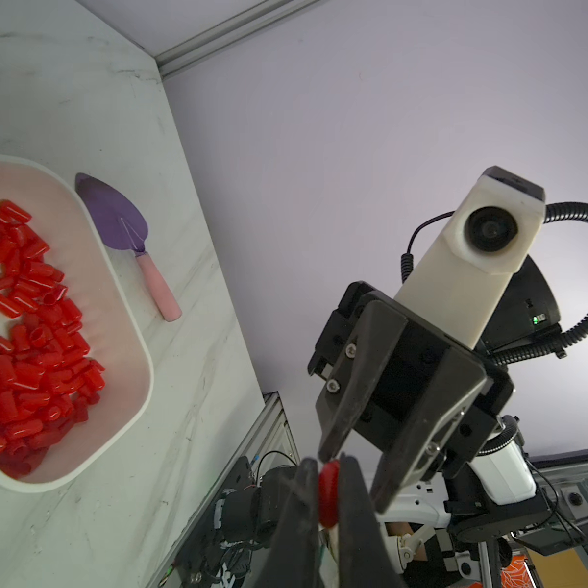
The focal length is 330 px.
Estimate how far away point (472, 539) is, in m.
0.45
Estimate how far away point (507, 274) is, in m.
0.16
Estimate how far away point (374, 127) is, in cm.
67.0
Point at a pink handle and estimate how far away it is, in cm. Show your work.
Pixel: (161, 295)
Endpoints: (140, 255), (176, 319)
Size in pixels = sqrt((176 - 140)**2 + (319 - 255)**2) = 73 px
Physical size ~ 10.0 cm
Distance from the camera = focal length * physical size / size in pixels = 330 * 10.0 / 73 = 45.2 cm
